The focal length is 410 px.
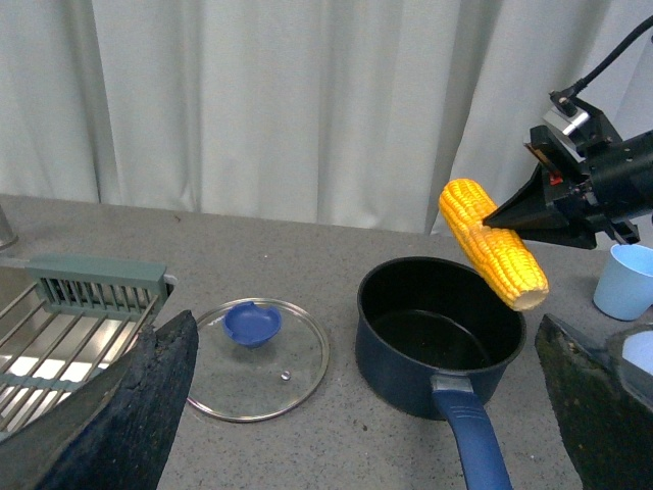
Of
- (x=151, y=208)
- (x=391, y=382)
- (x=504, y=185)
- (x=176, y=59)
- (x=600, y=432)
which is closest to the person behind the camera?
(x=600, y=432)

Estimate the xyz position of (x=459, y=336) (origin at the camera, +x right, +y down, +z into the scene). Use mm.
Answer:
(162, 103, 494)

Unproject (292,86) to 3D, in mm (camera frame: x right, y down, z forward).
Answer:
(-49, -239, 587)

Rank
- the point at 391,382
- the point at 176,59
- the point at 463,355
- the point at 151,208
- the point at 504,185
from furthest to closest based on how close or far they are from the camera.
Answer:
1. the point at 151,208
2. the point at 504,185
3. the point at 176,59
4. the point at 463,355
5. the point at 391,382

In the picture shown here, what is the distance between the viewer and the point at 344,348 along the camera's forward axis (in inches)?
18.78

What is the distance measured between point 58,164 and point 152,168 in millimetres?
167

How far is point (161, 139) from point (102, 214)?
0.177 metres

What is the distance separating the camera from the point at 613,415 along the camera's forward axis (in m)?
0.075

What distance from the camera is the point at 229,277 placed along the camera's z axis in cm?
57.9

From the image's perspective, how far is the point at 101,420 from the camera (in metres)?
0.064

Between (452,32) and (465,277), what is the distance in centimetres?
32.2

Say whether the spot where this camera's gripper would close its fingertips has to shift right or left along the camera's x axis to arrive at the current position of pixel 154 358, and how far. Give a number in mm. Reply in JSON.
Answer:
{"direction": "left", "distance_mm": 43}

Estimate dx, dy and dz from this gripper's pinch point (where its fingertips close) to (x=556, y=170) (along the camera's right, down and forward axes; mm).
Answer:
(163, -79, 202)

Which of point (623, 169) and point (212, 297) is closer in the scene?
point (623, 169)

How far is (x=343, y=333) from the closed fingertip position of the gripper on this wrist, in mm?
405

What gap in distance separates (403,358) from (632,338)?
0.330m

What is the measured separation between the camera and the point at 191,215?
71.4 centimetres

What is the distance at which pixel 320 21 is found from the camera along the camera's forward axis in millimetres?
543

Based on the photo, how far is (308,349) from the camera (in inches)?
18.51

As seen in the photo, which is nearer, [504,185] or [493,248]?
[493,248]

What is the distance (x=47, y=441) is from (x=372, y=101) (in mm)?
603

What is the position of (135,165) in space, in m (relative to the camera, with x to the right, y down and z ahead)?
(-0.321, -0.144, 0.681)

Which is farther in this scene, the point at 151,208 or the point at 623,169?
the point at 151,208

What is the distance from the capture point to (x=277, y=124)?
62.0 centimetres

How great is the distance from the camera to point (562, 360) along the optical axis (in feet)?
0.288

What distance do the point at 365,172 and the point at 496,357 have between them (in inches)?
13.80

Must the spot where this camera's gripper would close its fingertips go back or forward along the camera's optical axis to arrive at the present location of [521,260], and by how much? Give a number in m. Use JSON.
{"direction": "forward", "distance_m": 0.220}
